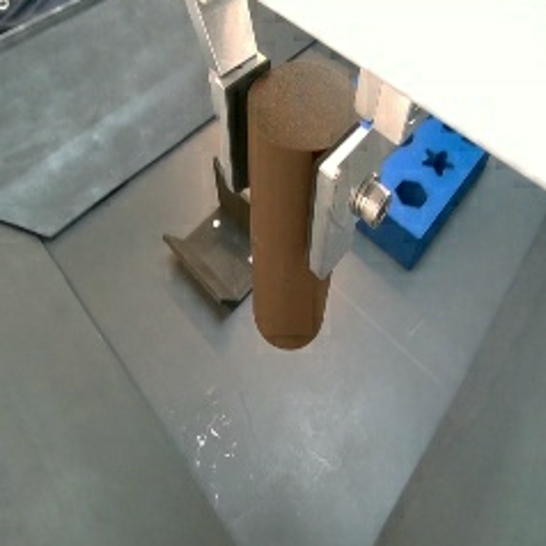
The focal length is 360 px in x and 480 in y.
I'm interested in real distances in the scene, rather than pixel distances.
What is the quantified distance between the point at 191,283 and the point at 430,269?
32.6cm

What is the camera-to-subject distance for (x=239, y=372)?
42.6 centimetres

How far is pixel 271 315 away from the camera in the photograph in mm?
169

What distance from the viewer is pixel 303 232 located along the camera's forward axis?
136 millimetres

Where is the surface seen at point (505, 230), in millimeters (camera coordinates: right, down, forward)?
(336, -46, 517)

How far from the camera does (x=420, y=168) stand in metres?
0.510

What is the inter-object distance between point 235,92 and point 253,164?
20 millimetres

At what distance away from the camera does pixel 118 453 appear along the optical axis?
0.334m

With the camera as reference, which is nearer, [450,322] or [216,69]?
[216,69]

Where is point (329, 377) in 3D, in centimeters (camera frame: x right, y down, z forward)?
(6.6, 9.2, 42.0)

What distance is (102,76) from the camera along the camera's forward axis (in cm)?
57.8

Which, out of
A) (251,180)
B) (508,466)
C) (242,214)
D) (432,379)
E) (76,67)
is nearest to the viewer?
(251,180)

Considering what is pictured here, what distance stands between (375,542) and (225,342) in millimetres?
229

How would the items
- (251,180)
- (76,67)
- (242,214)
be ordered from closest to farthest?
(251,180)
(242,214)
(76,67)

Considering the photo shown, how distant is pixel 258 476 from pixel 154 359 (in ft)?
0.548

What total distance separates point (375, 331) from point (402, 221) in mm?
114

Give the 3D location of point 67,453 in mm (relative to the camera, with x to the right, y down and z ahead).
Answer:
(-180, 119, 308)

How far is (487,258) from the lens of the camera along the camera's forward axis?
0.495m

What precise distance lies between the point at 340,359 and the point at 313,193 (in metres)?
0.330

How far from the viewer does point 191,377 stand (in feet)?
1.393

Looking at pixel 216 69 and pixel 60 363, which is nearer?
pixel 216 69

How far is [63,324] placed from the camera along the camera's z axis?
1.370 feet

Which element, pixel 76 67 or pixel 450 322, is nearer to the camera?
pixel 450 322
